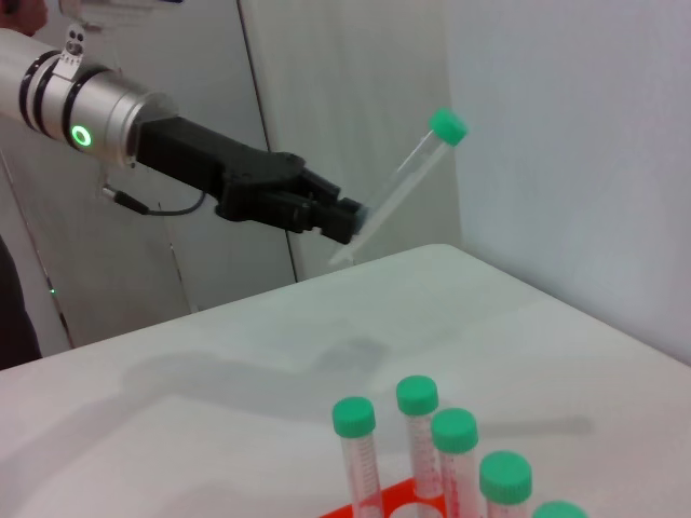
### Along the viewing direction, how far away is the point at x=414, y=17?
about 44.6in

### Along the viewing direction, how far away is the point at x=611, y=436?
about 19.0in

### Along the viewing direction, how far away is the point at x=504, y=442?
about 19.3in

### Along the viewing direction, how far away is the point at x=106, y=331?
about 91.0in

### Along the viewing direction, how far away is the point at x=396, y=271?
about 31.8in

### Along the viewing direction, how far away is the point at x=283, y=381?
about 23.9in

